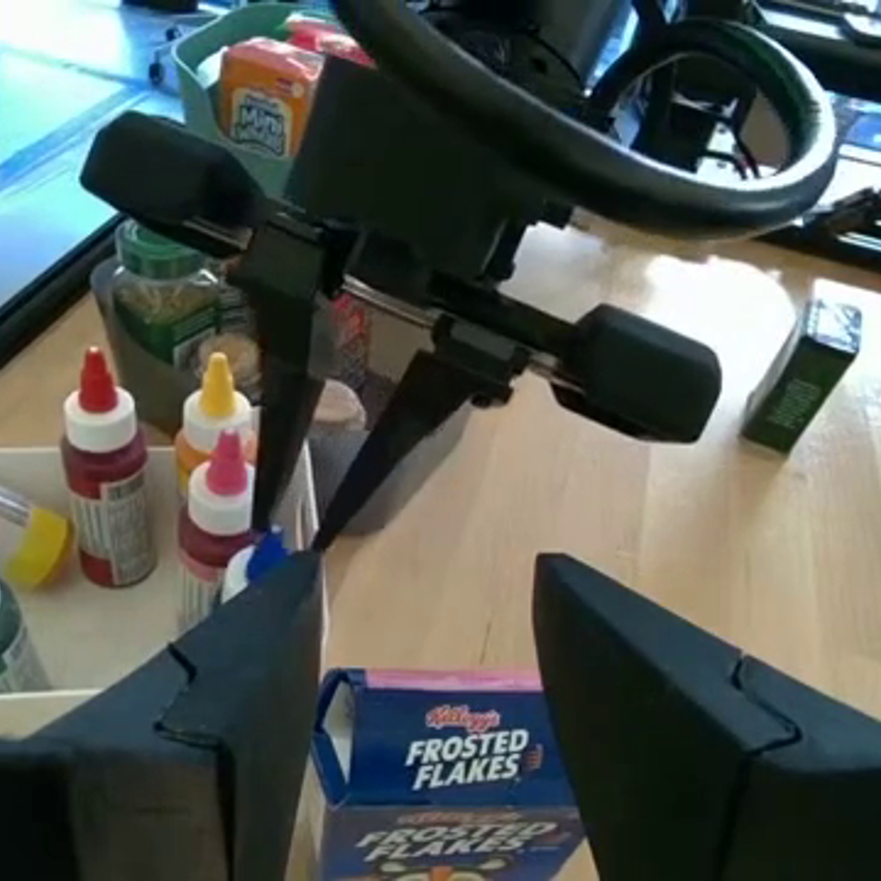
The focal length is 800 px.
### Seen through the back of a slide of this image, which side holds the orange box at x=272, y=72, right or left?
Right.

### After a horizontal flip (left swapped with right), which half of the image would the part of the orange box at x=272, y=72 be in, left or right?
Right.

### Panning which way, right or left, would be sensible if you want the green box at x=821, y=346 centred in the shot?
Right.

